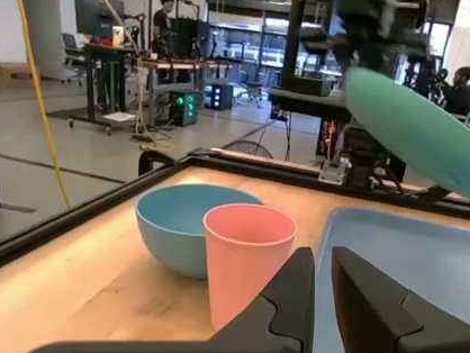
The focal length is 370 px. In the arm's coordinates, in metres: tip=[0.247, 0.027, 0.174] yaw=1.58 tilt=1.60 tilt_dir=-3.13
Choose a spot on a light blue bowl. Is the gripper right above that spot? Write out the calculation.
Light blue bowl: at (173, 207)
Spot straight below the gripper: below the image
Offset right in the image ≈ -0.136 m
Offset up in the image ≈ 0.335 m
Image right, in the arm's axes = (cos(yaw), sin(yaw)) = (cos(1.58), sin(1.58)) = (-0.009, 1.000)
Image up, in the arm's axes = (-sin(yaw), cos(yaw)) = (-1.000, -0.009)
Move = offset right * image right + offset up * image up = -0.136 * (-0.009, 1.000) + 0.335 * (-1.000, -0.009) = (-0.334, -0.139) m
Target = tip + move = (0.247, 0.027) + (-0.334, -0.139) = (-0.087, -0.112) m
Distance to move = sqrt((-0.334)^2 + (-0.139)^2) = 0.362 m
Lined up (within 0.02 m)? 0.362 >= 0.02, so no
